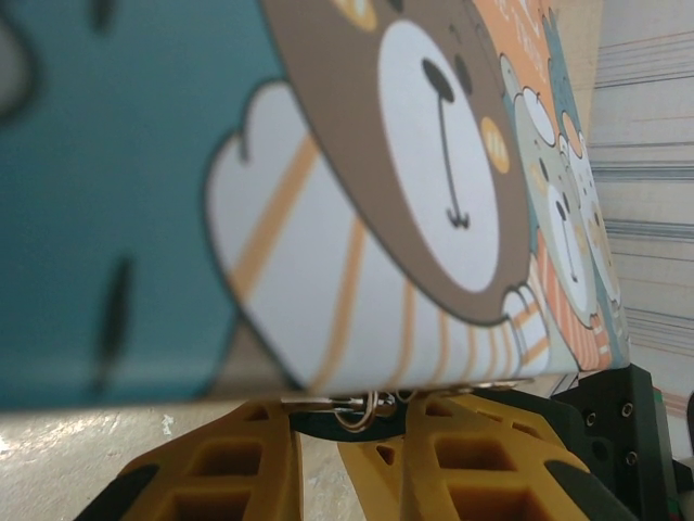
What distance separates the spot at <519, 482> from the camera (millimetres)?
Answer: 58 mm
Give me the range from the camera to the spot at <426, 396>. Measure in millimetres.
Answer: 84 mm
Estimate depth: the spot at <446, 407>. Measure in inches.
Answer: 3.2 in
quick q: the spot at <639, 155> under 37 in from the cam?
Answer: yes
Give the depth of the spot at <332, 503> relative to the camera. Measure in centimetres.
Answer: 20.9 cm
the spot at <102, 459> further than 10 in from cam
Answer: no
